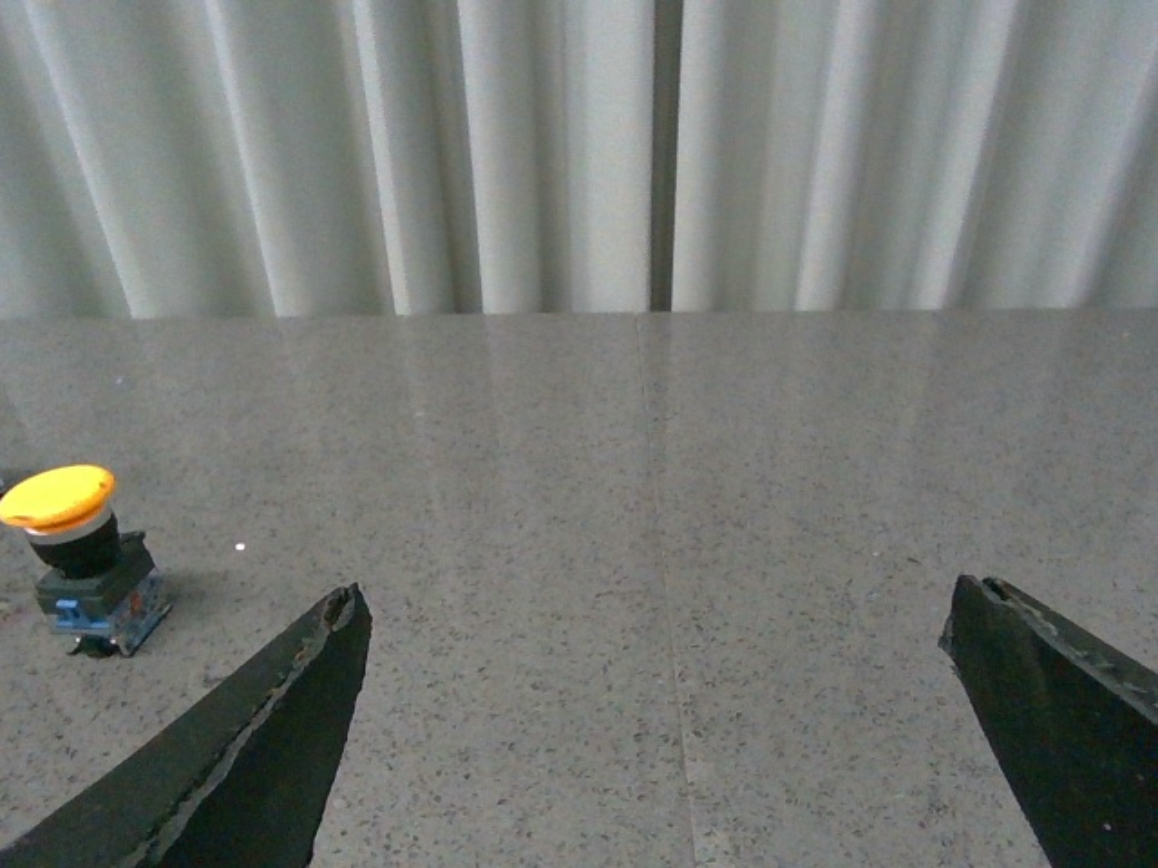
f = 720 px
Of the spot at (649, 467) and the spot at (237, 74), the spot at (649, 467) is lower.
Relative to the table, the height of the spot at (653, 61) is 20 centimeters.
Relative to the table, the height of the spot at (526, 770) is 0 centimeters.
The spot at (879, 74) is 19 centimeters above the table.
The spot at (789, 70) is 19 centimeters above the table.
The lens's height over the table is 22 centimeters.
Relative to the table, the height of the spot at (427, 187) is 10 centimeters.
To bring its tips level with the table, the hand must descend 15 centimeters.
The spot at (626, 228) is 7 centimeters above the table.
